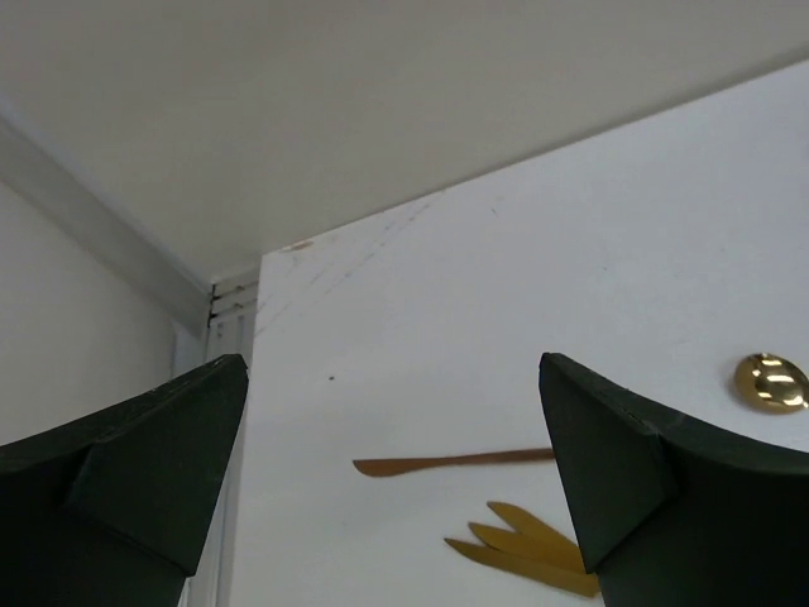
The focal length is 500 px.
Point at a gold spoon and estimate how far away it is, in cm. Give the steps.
Position in the image: (771, 382)
Endpoints: (771, 354), (771, 411)
Size in the image = 411 - 354 = 57 px
Physical size ~ 3.9 cm
Distance = focal length * physical size / size in the image = 500 * 3.9 / 57 = 34.2 cm
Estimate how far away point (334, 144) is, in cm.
52.2
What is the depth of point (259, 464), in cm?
45.4
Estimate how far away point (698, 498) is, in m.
0.069
